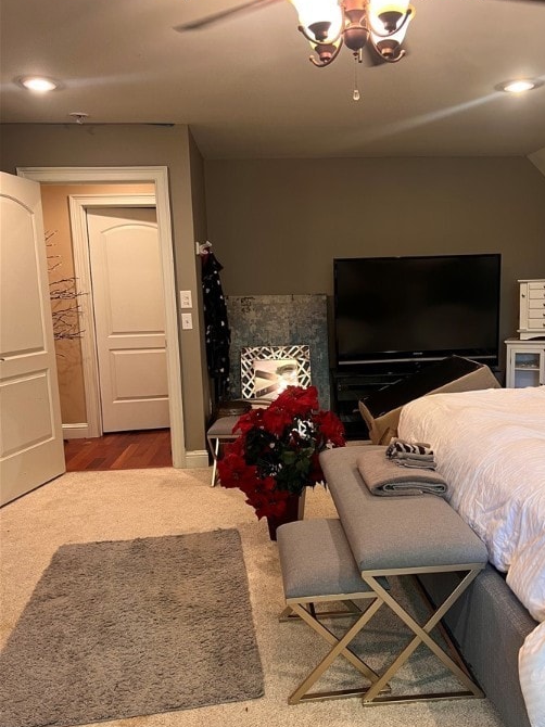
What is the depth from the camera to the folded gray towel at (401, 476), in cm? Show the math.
Opposite edges: (357, 470), (447, 486)
Real size across the view ≈ 32.4 cm
Size in pixels = √((447 - 357)² + (486 - 470)²) = 91 px
Focal length ≈ 600 px
Depth = focal length · real size / size in pixels = 600 · 32.4 / 91 = 213.6 cm
